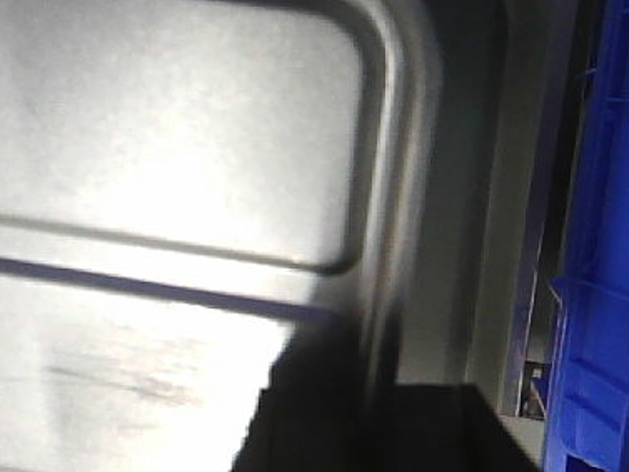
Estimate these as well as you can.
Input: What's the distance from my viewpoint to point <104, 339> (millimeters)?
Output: 133 millimetres
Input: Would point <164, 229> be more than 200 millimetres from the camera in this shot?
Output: no
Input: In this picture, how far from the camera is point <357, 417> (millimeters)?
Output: 106 millimetres
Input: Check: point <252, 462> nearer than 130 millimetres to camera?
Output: yes
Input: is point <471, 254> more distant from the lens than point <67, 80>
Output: yes
